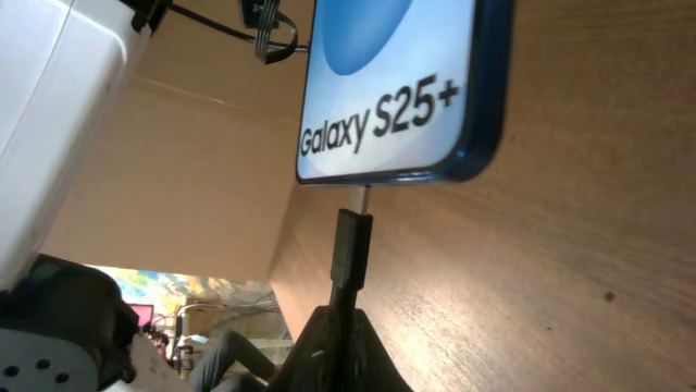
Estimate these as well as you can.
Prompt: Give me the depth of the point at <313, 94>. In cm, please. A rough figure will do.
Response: ~12 centimeters

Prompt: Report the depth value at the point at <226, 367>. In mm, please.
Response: ~1754 millimeters

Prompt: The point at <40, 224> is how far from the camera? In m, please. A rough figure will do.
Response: ~0.21 meters

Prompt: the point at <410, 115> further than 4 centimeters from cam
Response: yep

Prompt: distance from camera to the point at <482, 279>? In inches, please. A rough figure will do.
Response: ~13 inches

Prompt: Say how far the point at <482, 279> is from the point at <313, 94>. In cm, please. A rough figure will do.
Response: ~27 centimeters

